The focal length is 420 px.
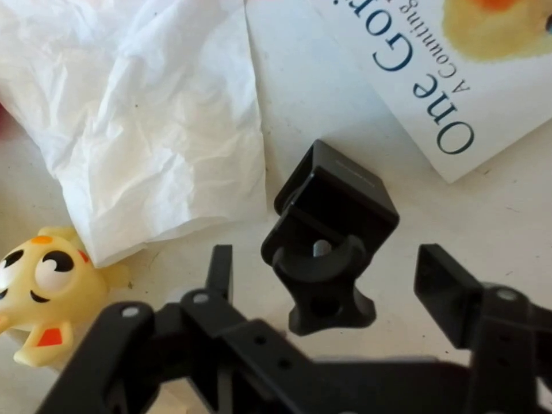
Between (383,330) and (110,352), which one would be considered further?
(383,330)

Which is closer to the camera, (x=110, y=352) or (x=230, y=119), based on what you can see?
(x=110, y=352)

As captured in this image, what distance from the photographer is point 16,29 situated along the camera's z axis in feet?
0.752

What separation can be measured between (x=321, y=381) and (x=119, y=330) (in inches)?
2.05

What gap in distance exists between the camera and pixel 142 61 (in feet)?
0.757

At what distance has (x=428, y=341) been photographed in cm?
30.0

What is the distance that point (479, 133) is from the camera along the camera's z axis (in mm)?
233

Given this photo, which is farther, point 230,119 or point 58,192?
point 58,192

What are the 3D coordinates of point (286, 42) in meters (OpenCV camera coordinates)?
(0.006, -0.092, 0.237)

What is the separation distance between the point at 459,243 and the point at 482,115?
0.082 metres

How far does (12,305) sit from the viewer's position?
7.83 inches

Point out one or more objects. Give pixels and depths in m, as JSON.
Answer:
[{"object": "book", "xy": [459, 98], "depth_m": 0.227}, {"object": "toy rabbit", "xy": [45, 276], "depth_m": 0.204}, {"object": "black clamp", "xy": [345, 195], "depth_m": 0.193}]

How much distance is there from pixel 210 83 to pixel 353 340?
201 millimetres

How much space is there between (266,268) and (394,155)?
111mm

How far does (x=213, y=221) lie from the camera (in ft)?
0.752

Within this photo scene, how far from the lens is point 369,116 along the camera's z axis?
0.811 feet

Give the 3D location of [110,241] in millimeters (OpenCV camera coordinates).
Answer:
(-88, 18, 217)

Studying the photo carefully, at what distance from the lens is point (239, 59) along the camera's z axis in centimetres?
24.1
